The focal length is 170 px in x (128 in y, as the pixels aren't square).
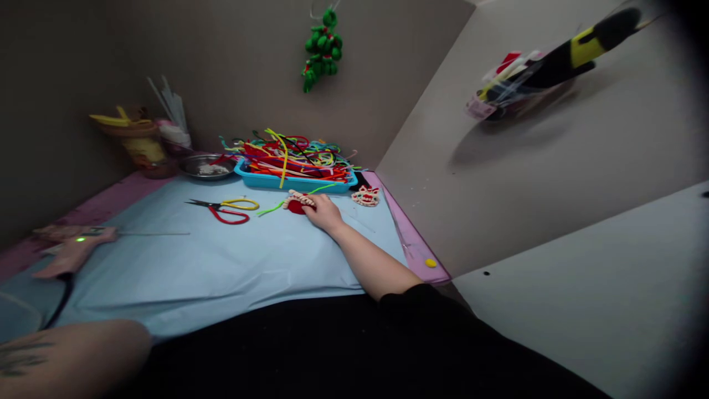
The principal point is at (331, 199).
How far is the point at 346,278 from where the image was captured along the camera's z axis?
0.343m

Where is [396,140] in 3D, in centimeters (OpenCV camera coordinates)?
(24.3, -29.4, 65.0)

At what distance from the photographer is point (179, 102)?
475mm

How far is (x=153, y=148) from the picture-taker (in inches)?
16.39

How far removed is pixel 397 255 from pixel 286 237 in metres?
0.273

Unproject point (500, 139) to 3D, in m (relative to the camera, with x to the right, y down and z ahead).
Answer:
(0.322, -0.153, 0.334)

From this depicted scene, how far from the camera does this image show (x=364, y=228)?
473 mm

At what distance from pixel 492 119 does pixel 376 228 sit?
1.245 feet

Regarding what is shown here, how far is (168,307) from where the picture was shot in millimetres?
263

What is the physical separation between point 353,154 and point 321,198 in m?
0.330

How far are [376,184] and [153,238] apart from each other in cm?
66.1

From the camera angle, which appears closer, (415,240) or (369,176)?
(415,240)

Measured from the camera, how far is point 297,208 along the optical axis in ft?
1.486

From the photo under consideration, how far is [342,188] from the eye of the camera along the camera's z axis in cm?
58.7

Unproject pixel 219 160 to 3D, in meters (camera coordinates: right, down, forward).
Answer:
(-0.351, -0.163, 0.546)

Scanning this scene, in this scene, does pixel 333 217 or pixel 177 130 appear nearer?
pixel 333 217

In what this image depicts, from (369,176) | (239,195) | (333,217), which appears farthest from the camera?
(369,176)

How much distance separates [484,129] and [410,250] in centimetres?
39.3

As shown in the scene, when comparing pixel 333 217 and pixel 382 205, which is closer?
pixel 333 217

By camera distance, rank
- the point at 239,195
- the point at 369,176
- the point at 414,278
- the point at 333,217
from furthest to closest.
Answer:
the point at 369,176 > the point at 239,195 > the point at 333,217 > the point at 414,278

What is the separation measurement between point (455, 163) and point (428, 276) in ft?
1.171

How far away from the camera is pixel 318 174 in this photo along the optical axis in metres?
0.548

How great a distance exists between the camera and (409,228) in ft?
1.705
